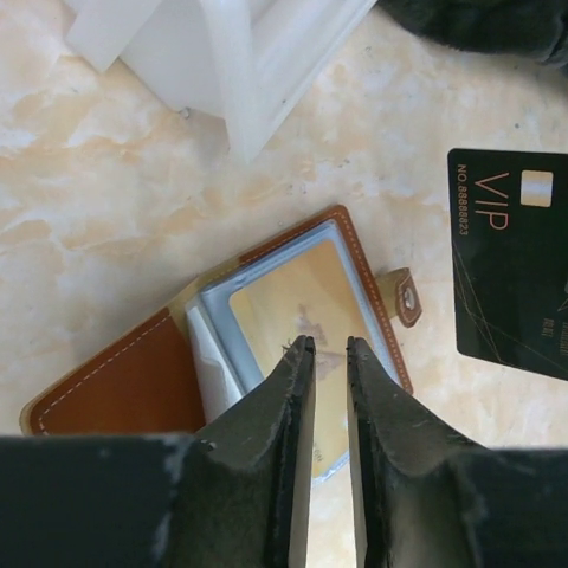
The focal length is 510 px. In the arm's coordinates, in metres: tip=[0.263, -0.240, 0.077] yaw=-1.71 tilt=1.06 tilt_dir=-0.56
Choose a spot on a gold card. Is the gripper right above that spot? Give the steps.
Gold card: at (298, 302)
Spot straight below the gripper: (248, 341)
Gap right in the image ≈ 0.021 m
Gap up in the image ≈ 0.014 m
Image right, in the arm's axes = (cos(yaw), sin(yaw)) = (cos(-1.71), sin(-1.71)) = (-0.139, -0.990)
Image up, in the arm's axes = (-sin(yaw), cos(yaw)) = (0.990, -0.139)
Move = gap right × image right + gap up × image up = 0.021 × (-0.139, -0.990) + 0.014 × (0.990, -0.139) = (0.011, -0.023) m
Goal = tip + move = (0.263, -0.240) + (0.011, -0.023) = (0.274, -0.263) m
Length of the move = √(0.011² + (-0.023)²) = 0.025 m
Lined up (within 0.02 m)? 0.025 ≥ 0.02, so no
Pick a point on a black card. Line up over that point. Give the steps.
Black card: at (546, 207)
Spot straight below the gripper: (248, 341)
Gap right in the image ≈ 0.047 m
Gap up in the image ≈ 0.041 m
Image right, in the arm's axes = (cos(yaw), sin(yaw)) = (cos(-1.71), sin(-1.71)) = (-0.139, -0.990)
Image up, in the arm's axes = (-sin(yaw), cos(yaw)) = (0.990, -0.139)
Move = gap right × image right + gap up × image up = 0.047 × (-0.139, -0.990) + 0.041 × (0.990, -0.139) = (0.034, -0.052) m
Goal = tip + move = (0.263, -0.240) + (0.034, -0.052) = (0.297, -0.292) m
Length of the move = √(0.034² + (-0.052)²) = 0.062 m
Already lined up (within 0.02 m)? 0.062 ≥ 0.02, so no
